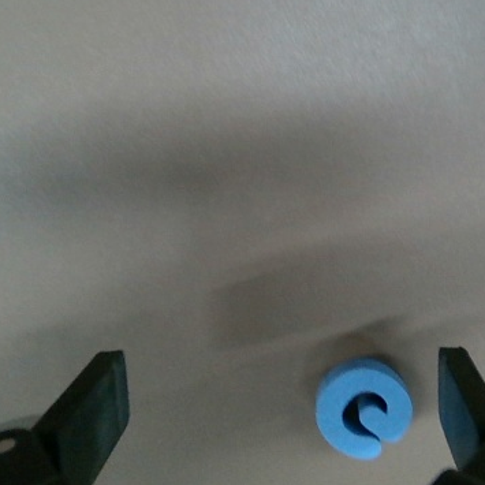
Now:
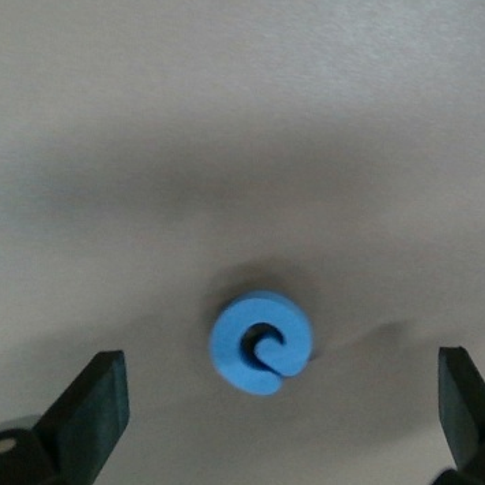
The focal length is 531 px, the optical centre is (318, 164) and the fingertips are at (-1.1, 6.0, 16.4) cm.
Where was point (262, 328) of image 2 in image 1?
[365, 394]
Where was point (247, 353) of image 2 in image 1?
[351, 420]
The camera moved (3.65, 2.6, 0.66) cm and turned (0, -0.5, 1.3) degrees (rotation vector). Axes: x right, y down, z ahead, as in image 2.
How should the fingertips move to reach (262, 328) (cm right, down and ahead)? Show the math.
Match in image 1: (365, 394)
Lens distortion: small
Corrected for the turn = (365, 394) rotated by (0, 0.5, -1.3) degrees = (375, 393)
Parallax in x = 375 - 262 = 113 px
Pixels from centre = 375 - 318 = 57 px
Depth = (focal length × move right - pixels from centre × move ahead) / parallax = (531 × 3.65 - 57 × 0.66) / 113 = (1938.15 - 37.62) / 113 = 1900.53 / 113 = 16.8 cm
Right of the camera = (x - centre x) × depth / focal length = (262 - 318) × 16.8 / 531 = -1.8 cm
Down from the camera = (y - centre y) × depth / focal length = (328 - 164) × 16.8 / 531 = 5.2 cm
From the fingertips = (right, down, depth) - fingertips = (-1.8, 5.2, 16.8) - (-1.1, 6.0, 16.4) = (-0.7, -0.8, 0.4) cm
Between the fingers? maybe
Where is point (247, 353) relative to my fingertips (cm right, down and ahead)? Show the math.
Match in image 1: (351, 420)
Lens distortion: small
Corrected for the turn = (351, 420) rotated by (0, 0.5, -1.3) degrees = (361, 419)
Parallax in x = 361 - 247 = 114 px
Pixels from centre = 361 - 318 = 43 px
Depth = (focal length × move right - pixels from centre × move ahead) / parallax = (531 × 3.65 - 43 × 0.66) / 114 = (1938.15 - 28.38) / 114 = 1909.77 / 114 = 16.8 cm
Right of the camera = (x - centre x) × depth / focal length = (247 - 318) × 16.8 / 531 = -2.2 cm
Down from the camera = (y - centre y) × depth / focal length = (353 - 164) × 16.8 / 531 = 6.0 cm
From the fingertips = (right, down, depth) - fingertips = (-2.2, 6.0, 16.8) - (-1.1, 6.0, 16.4) = (-1.1, 0.0, 0.4) cm
Between the fingers? yes
